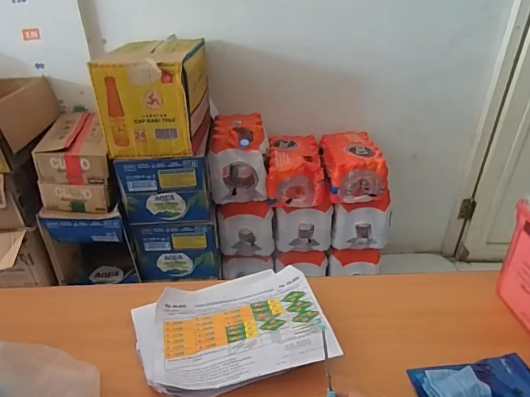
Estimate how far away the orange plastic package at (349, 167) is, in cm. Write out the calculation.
Edges: (354, 131), (354, 203)
Actual size ≈ 25.9 cm
Apparent size = 203 - 131 = 72 px
Focal length ≈ 400 px
Depth = focal length × actual size / apparent size = 400 × 25.9 / 72 = 143.9 cm
